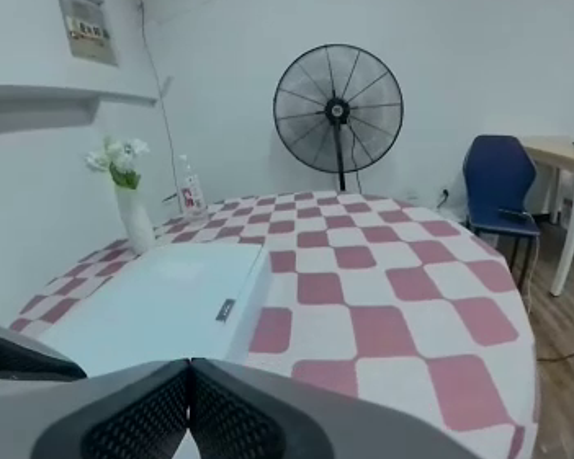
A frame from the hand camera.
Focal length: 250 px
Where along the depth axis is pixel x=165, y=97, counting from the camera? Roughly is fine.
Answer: The depth is 68 inches.
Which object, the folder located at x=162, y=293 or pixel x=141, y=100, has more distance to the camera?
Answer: Pixel x=141, y=100 is farther.
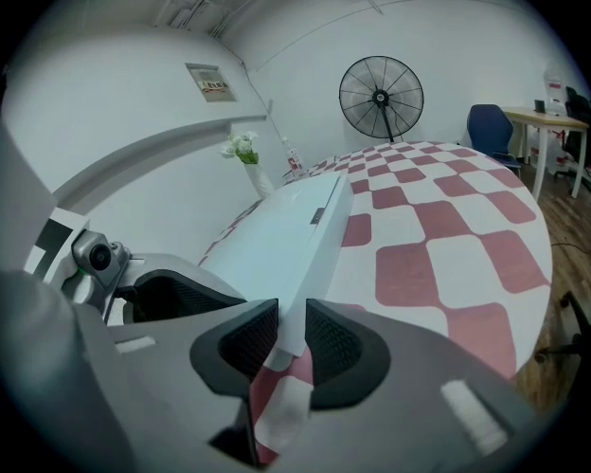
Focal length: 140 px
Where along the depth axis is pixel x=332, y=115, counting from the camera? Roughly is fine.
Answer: The depth is 52 inches.
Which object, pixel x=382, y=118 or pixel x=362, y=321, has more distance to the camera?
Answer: Pixel x=382, y=118 is farther.
